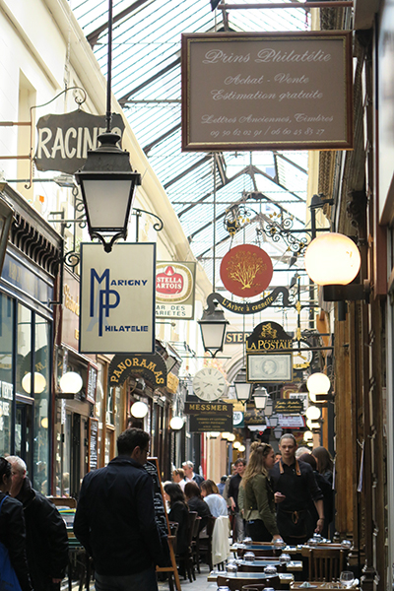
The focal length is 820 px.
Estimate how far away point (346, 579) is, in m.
5.68
